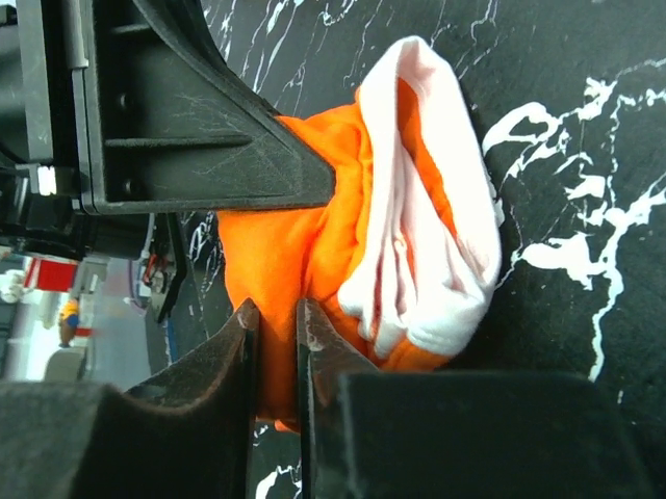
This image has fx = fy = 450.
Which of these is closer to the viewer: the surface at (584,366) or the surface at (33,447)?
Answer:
the surface at (33,447)
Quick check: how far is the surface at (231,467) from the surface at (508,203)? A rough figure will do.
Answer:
approximately 10 centimetres
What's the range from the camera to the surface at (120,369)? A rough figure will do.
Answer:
approximately 52 centimetres
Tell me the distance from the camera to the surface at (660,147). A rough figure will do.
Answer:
approximately 10 centimetres
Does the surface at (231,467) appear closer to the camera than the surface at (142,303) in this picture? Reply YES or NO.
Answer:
YES
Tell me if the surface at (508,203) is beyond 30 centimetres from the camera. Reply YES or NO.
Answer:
NO
